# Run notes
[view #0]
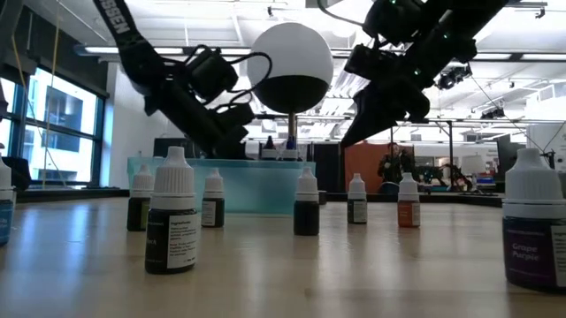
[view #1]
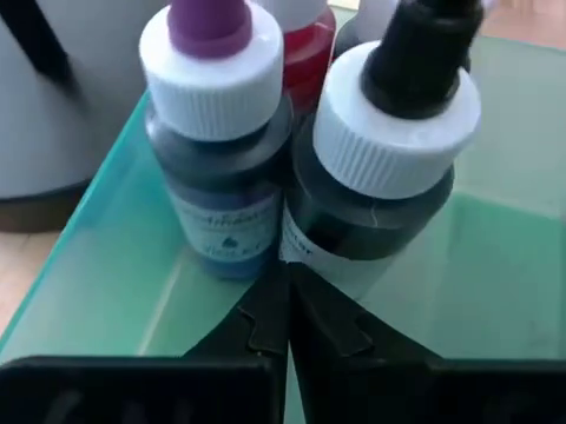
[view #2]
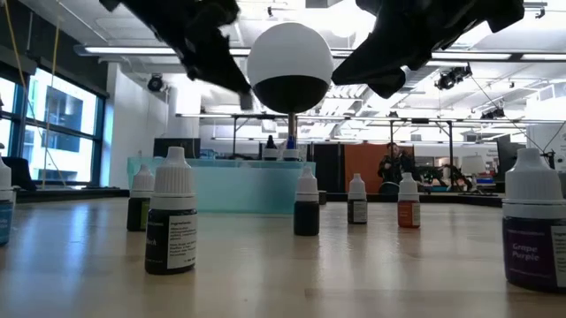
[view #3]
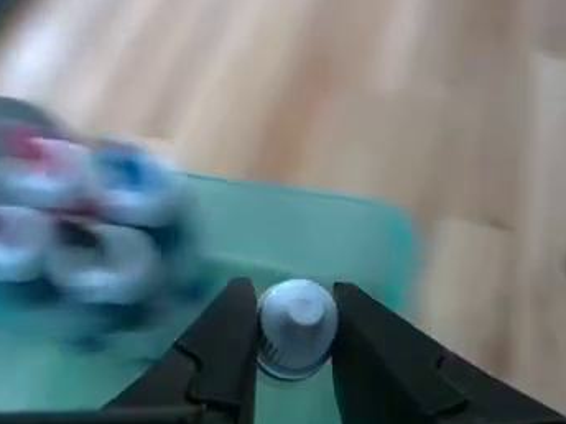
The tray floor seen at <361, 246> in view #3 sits 298 mm from the camera.
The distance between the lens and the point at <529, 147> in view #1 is 188 mm.
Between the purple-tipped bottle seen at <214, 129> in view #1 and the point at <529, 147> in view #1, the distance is 171 mm.
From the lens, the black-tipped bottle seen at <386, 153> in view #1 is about 70 mm away.
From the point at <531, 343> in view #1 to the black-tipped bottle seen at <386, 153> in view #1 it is 118 mm.
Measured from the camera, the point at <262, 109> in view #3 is 360 mm away.
